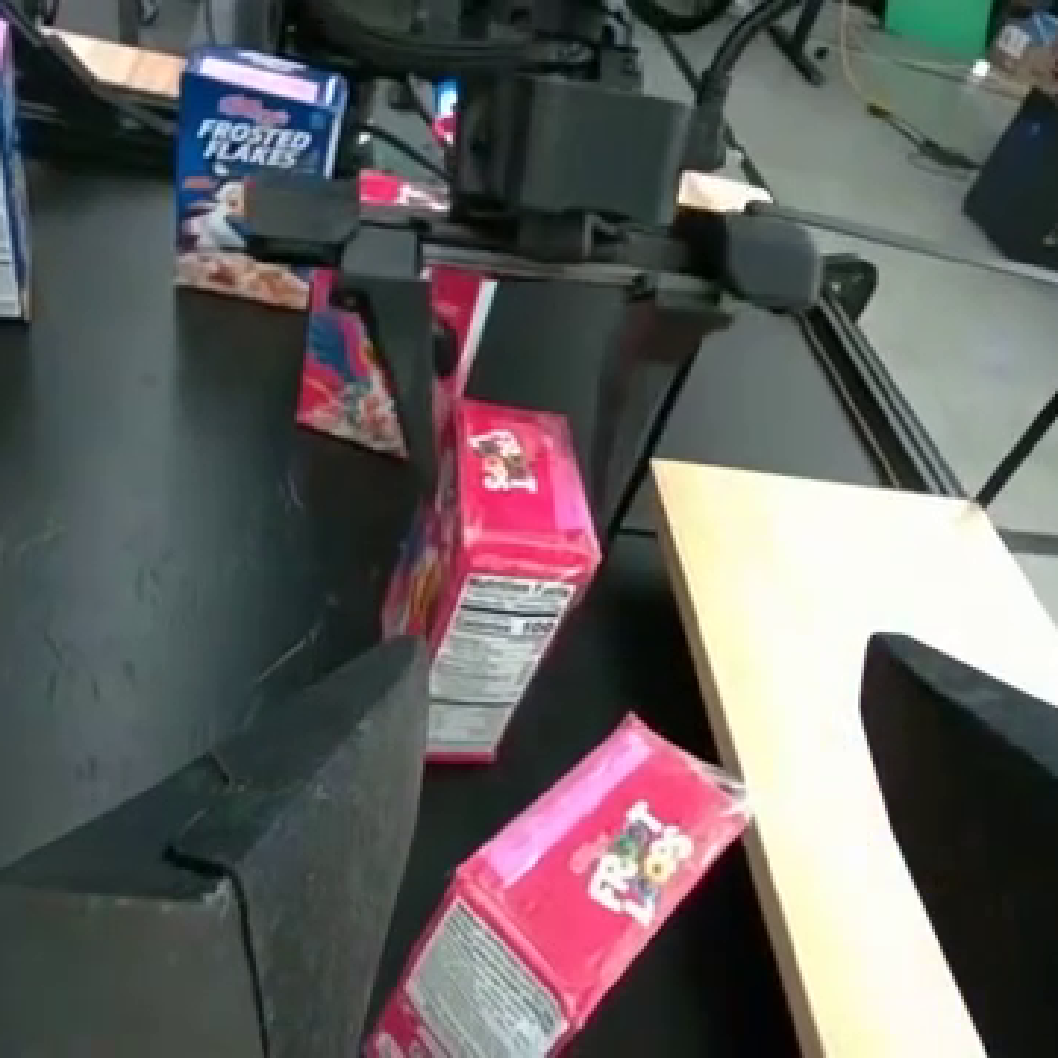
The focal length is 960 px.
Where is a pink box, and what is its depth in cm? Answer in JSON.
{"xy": [568, 891], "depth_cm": 21.4}
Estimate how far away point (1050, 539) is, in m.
2.205
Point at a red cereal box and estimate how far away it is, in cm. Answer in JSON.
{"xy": [345, 407], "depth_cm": 46.7}
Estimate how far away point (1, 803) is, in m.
0.309
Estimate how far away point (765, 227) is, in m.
0.311
